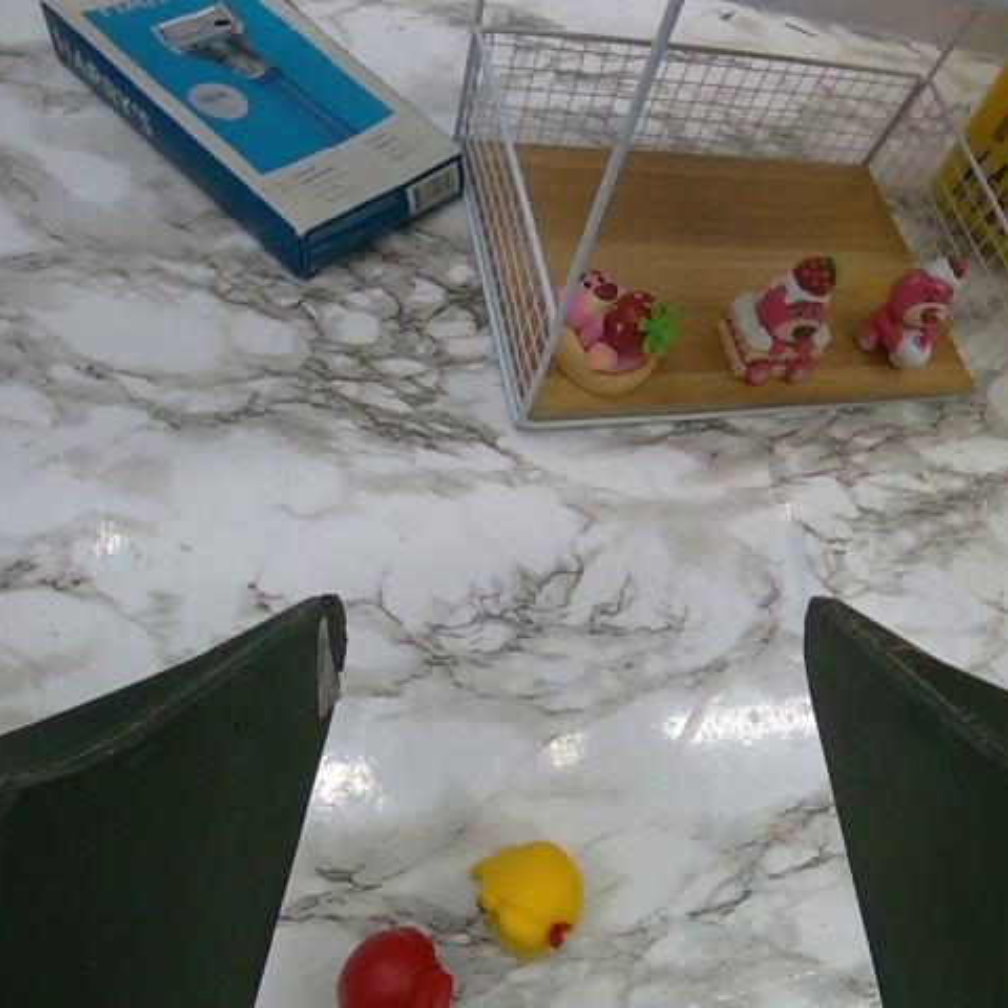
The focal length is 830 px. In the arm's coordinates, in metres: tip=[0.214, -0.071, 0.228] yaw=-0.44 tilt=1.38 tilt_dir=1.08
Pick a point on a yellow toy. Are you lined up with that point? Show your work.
Yellow toy: at (532, 880)
Where the gripper would land if lowered straight down: (442, 804)
Error right in the image ≈ 0.028 m
Error up in the image ≈ -0.031 m
Image right, in the arm's axes = (cos(yaw), sin(yaw)) = (cos(-0.44), sin(-0.44)) = (0.905, -0.426)
Image up, in the arm's axes = (-sin(yaw), cos(yaw)) = (0.426, 0.905)
Move = error right · image right + error up · image up = 0.028 · (0.905, -0.426) + (-0.031) · (0.426, 0.905) = (0.012, -0.040) m
Target = tip + move = (0.214, -0.071) + (0.012, -0.040) = (0.226, -0.111) m
Distance to move = √(0.012² + (-0.040)²) = 0.042 m
Lined up (within 0.02 m)? 0.042 ≥ 0.02, so no
